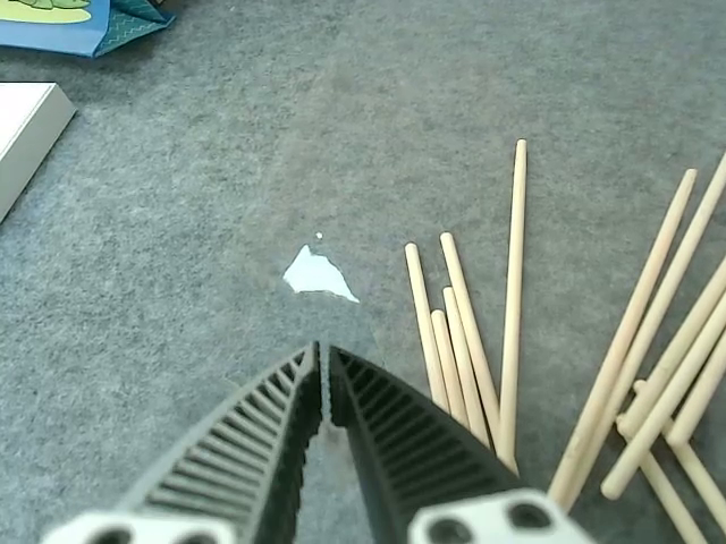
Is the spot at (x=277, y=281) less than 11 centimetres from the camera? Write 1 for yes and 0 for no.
0
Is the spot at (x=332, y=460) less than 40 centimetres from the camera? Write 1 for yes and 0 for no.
1
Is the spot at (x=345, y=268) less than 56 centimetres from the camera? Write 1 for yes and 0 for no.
1
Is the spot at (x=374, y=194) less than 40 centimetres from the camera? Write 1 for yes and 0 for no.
1
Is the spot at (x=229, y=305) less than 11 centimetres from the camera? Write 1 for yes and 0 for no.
0
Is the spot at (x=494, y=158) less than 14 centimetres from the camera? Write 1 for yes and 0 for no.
0
